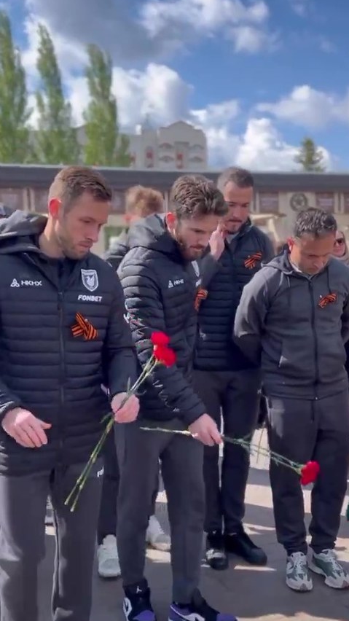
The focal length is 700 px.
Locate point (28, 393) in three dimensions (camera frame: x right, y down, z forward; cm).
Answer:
(-53, 30, 250)

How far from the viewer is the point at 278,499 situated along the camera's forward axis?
3.62m

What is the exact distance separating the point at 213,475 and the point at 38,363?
1664mm

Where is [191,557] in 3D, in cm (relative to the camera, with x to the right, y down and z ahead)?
(8, 110, 308)

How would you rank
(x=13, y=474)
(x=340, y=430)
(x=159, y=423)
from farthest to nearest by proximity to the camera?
(x=340, y=430), (x=159, y=423), (x=13, y=474)

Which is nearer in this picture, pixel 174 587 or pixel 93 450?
pixel 93 450

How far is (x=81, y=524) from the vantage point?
2641 millimetres

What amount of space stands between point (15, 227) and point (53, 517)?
1.14m

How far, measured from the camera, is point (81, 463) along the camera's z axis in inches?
103

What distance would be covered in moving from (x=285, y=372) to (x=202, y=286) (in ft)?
2.08

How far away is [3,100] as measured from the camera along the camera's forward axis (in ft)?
105

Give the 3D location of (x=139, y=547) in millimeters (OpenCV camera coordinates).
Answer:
(-159, 1077, 3130)

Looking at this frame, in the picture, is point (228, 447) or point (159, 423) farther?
point (228, 447)

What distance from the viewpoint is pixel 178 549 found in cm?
310

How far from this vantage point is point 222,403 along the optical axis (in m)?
3.88

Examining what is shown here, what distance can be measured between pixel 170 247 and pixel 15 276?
2.58 ft

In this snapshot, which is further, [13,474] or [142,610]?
[142,610]

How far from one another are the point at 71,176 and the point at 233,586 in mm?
2283

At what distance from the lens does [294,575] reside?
11.5ft

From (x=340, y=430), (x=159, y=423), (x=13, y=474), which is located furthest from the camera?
(x=340, y=430)

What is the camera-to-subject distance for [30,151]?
32225 mm

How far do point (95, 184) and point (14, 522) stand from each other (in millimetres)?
1251

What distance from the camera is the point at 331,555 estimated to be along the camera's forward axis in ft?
11.9
